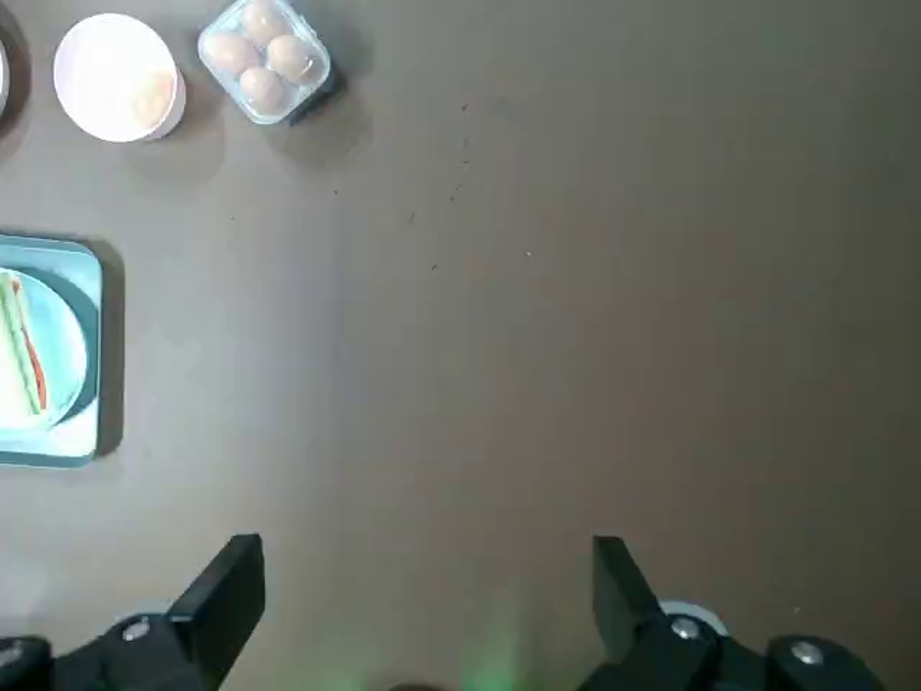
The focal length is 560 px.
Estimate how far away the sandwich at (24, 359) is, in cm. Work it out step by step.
Real span ≈ 13.5 cm
Opposite edges: (24, 292), (24, 421)
Apparent span = 421 - 292 = 129 px
Depth = focal length × real span / apparent span = 560 × 13.5 / 129 = 58.6 cm
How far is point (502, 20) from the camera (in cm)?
57.8
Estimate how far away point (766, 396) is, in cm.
62.9
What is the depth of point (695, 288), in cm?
61.4
